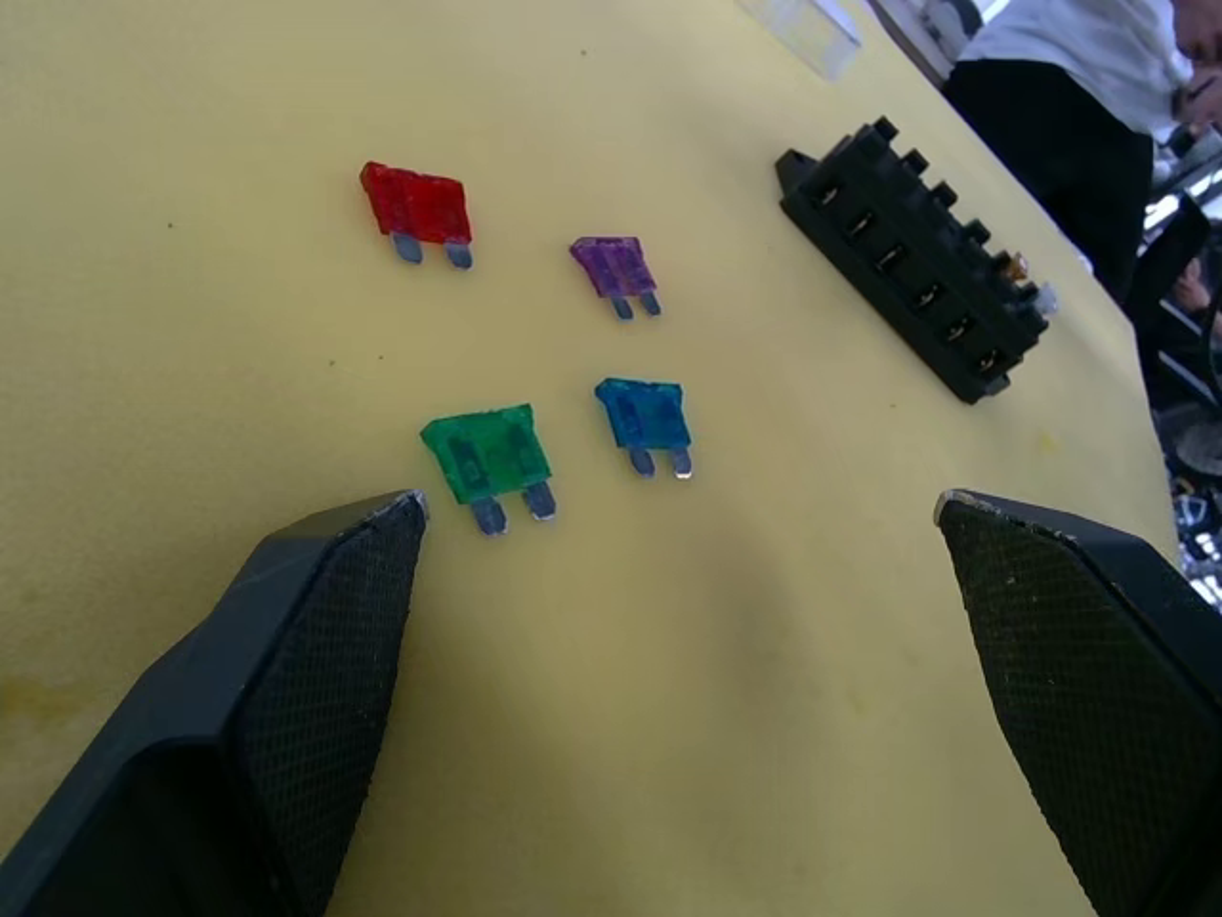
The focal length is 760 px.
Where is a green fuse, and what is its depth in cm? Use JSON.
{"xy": [489, 453], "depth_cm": 11.5}
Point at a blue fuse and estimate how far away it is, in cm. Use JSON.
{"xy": [642, 409], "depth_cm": 14.2}
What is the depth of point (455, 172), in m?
0.152
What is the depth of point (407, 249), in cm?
13.0
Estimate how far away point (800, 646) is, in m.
0.135
